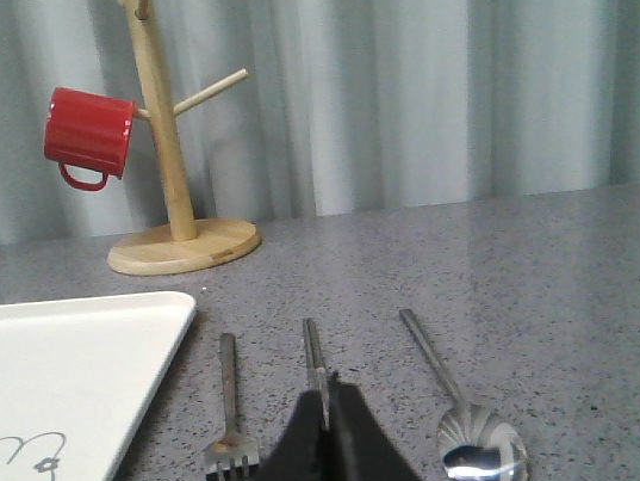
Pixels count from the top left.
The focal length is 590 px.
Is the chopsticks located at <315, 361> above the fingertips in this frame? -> yes
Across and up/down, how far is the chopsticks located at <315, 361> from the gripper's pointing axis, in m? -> 0.007 m to the left, then 0.105 m down
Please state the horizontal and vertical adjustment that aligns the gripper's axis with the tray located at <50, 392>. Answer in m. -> 0.163 m to the left, then 0.119 m down
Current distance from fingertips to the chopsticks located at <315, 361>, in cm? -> 23.9 cm
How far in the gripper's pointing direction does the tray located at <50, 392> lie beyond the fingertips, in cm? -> 20.3 cm
